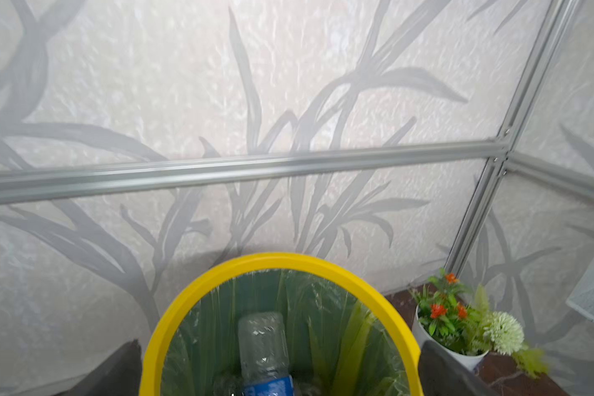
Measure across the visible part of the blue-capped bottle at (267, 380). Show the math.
Physical size ≈ 6.3 cm
Edges: (244, 384), (291, 378)
Size in the image = √((291 - 244)² + (384 - 378)²) = 47 px
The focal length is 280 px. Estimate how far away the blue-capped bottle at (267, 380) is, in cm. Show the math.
Distance from the camera = focal length × physical size / size in the image = 280 × 6.3 / 47 = 37.5 cm
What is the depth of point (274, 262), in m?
0.397
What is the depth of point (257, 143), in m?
0.478
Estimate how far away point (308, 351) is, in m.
0.433
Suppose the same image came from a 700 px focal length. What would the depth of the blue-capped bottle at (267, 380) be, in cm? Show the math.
Distance from the camera = focal length × physical size / size in the image = 700 × 6.3 / 47 = 93.8 cm
